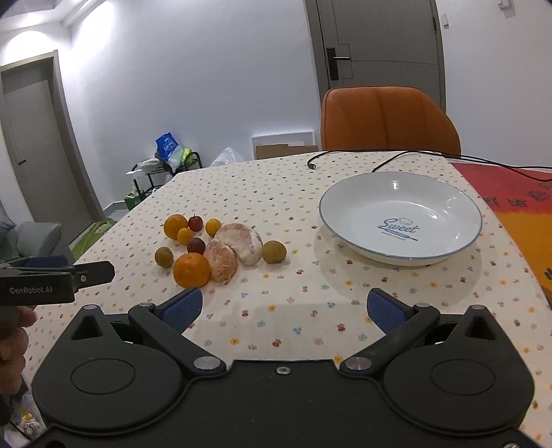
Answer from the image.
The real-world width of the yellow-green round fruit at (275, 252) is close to 2.8 cm.
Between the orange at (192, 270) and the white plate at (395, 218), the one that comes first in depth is the orange.
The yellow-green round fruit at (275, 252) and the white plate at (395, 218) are 16.9 cm apart.
